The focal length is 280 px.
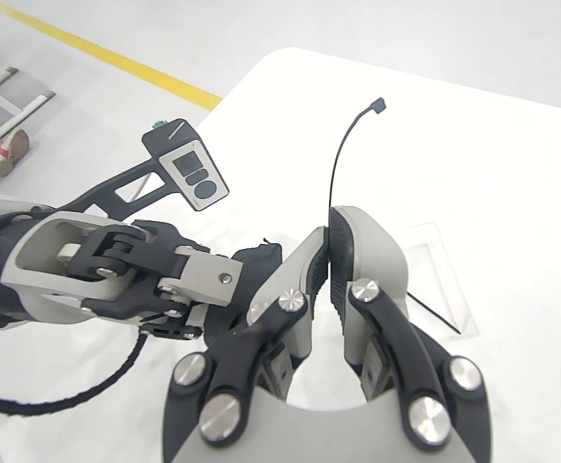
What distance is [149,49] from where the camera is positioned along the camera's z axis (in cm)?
205.9

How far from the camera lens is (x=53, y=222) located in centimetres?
15.6

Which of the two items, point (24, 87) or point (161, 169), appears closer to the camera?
point (161, 169)

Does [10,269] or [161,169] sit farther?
[161,169]

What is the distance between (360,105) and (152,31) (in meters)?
2.435

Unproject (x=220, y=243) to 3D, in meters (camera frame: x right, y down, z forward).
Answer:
(-0.065, 0.013, 0.334)

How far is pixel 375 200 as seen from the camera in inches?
11.30

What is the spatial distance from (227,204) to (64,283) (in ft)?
0.736

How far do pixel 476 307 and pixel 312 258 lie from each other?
197 millimetres

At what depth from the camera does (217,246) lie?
33.4cm

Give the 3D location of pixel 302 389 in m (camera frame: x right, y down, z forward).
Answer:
(0.022, 0.136, 0.239)

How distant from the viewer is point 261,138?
0.386m

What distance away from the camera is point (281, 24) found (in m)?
1.702

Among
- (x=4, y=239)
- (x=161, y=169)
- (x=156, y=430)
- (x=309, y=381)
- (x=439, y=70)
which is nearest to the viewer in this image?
(x=4, y=239)

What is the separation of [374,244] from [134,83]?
226.4cm

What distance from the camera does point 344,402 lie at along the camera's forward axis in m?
0.222

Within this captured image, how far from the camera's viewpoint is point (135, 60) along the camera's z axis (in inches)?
80.84
